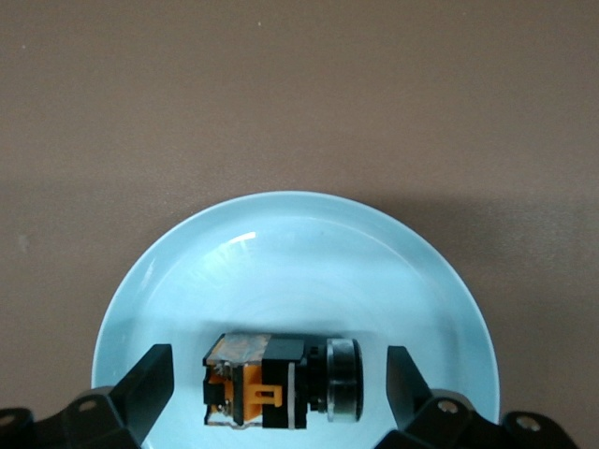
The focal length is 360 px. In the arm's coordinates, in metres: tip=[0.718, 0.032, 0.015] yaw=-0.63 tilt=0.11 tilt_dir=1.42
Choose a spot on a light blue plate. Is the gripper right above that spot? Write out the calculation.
Light blue plate: at (287, 262)
Spot straight below the gripper: (279, 365)
Error right in the picture ~ 0.004 m
Error up in the picture ~ 0.046 m
Picture right, in the arm's axes = (cos(yaw), sin(yaw)) = (cos(-0.63), sin(-0.63)) = (0.808, -0.589)
Picture up, in the arm's axes = (-sin(yaw), cos(yaw)) = (0.589, 0.808)
Move = error right * picture right + error up * picture up = 0.004 * (0.808, -0.589) + 0.046 * (0.589, 0.808) = (0.030, 0.035) m
Target = tip + move = (0.718, 0.032) + (0.030, 0.035) = (0.748, 0.067) m
Distance to move = sqrt(0.030**2 + 0.035**2) = 0.046 m
Lined up (within 0.02 m)? 0.046 >= 0.02, so no
